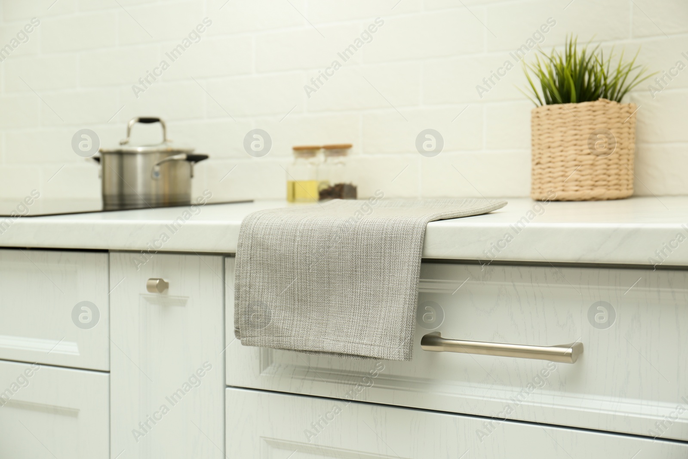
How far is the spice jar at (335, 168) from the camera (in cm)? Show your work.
Edge pixels: (338, 143), (338, 198)
Real size ≈ 12.0 cm
Size in the image = 198 - 143 = 55 px
Focal length ≈ 560 px
Distance = focal length × real size / size in the image = 560 × 12.0 / 55 = 122.2 cm
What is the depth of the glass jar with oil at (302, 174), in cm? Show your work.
Edge pixels: (304, 145), (302, 202)
Real size ≈ 12.7 cm
Size in the image = √((304 - 302)² + (202 - 145)²) = 57 px
Distance = focal length × real size / size in the image = 560 × 12.7 / 57 = 124.8 cm
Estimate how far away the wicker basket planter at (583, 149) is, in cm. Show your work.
Edge pixels: (531, 149), (634, 149)
Real size ≈ 18.5 cm
Size in the image = 634 - 531 = 103 px
Distance = focal length × real size / size in the image = 560 × 18.5 / 103 = 100.6 cm
